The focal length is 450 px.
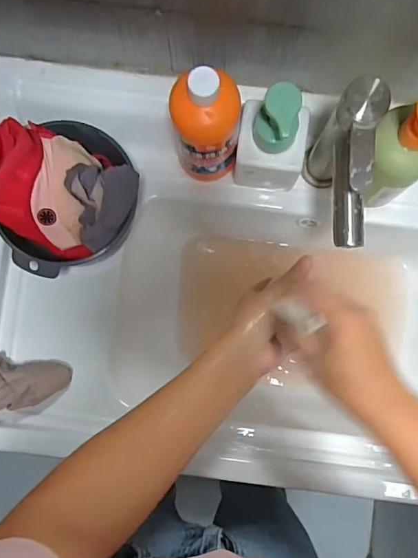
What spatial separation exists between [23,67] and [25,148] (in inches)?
5.29

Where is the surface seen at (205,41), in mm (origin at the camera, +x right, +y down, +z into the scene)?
(-3, -243, 495)

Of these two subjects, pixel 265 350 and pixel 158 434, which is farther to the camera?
pixel 265 350

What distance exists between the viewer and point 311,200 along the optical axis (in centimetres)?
59.0

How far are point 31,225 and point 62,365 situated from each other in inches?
6.61

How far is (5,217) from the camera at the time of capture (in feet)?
1.621

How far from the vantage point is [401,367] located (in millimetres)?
660

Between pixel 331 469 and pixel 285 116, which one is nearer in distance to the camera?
pixel 285 116

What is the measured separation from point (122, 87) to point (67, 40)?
7.2cm

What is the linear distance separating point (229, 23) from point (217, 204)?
0.678 feet

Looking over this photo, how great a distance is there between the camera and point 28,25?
52.7cm

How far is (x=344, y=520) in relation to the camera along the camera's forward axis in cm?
123.7

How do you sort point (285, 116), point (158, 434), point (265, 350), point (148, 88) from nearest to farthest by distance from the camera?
point (158, 434) → point (265, 350) → point (285, 116) → point (148, 88)

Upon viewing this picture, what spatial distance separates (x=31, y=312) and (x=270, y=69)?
399 millimetres

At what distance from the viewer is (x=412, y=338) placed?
0.650 meters

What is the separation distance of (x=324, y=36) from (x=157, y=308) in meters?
0.365

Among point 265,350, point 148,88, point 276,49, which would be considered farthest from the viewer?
point 148,88

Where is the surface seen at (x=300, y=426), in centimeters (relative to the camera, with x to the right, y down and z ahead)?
(11.2, 18.2, 52.9)

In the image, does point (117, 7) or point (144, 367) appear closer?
point (117, 7)

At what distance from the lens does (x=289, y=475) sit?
0.514m

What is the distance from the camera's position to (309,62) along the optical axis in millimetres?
492

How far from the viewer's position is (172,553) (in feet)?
1.378

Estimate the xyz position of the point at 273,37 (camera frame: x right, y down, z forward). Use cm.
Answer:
(6.4, -23.6, 47.4)
